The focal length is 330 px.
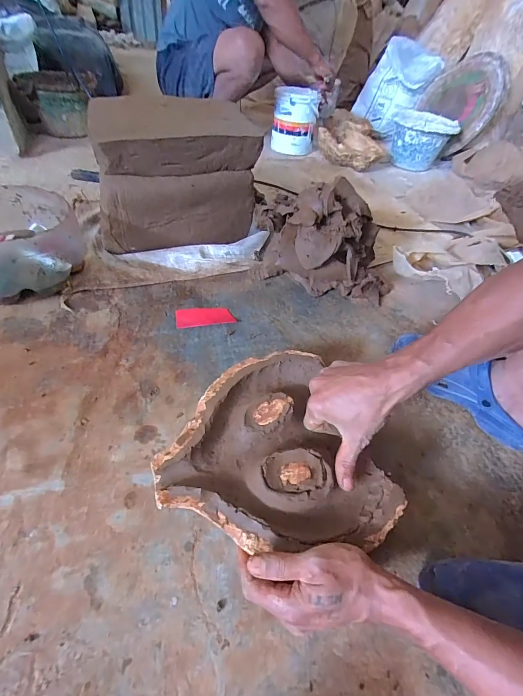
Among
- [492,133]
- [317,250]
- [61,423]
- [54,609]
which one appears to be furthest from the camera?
[492,133]

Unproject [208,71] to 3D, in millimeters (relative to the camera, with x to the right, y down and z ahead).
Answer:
(-166, -866, 1036)

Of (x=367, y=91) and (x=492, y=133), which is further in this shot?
(x=367, y=91)

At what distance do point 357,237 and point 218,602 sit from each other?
0.63 meters

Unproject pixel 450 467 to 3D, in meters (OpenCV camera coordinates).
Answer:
(0.277, 0.175, 0.486)

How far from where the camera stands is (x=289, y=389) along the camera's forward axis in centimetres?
50.7

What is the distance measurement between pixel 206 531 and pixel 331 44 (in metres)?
2.34

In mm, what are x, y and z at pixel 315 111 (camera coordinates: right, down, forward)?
(199, -871, 1221)

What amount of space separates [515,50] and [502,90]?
0.578 feet

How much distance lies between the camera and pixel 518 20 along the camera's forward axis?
119.2 centimetres

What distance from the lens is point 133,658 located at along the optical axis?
318mm

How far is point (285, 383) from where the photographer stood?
50.8 cm

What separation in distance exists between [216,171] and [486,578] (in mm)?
765

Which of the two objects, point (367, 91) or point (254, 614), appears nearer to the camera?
point (254, 614)

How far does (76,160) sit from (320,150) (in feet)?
2.80

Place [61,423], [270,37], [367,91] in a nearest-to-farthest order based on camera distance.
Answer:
1. [61,423]
2. [270,37]
3. [367,91]

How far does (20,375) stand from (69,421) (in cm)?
12.5

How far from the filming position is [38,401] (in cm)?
48.7

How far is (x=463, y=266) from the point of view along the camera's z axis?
70.0cm

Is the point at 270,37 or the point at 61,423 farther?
the point at 270,37

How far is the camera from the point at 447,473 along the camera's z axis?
0.48 meters

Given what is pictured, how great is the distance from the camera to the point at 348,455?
392 millimetres

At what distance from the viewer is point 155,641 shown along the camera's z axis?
0.33m
